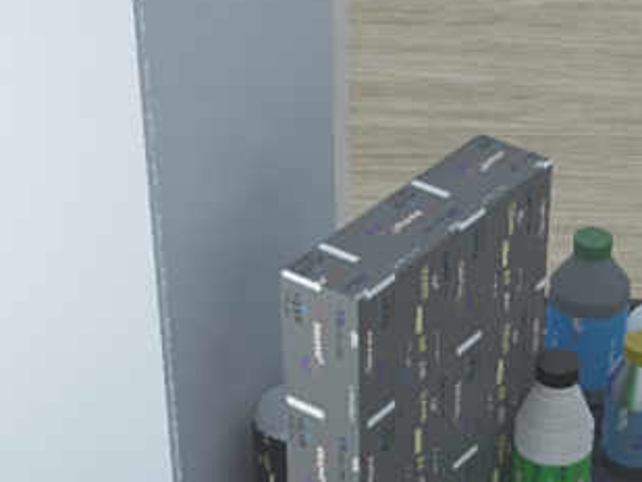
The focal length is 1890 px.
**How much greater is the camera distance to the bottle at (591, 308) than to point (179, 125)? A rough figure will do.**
0.34 m, approximately.

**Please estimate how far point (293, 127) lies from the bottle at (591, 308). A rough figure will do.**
Just about 0.30 m.

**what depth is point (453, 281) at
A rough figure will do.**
Its depth is about 1.15 m.

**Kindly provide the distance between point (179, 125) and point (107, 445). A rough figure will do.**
I get 0.23 m.

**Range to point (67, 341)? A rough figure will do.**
Estimated at 1.16 m.

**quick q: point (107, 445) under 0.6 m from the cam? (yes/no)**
No

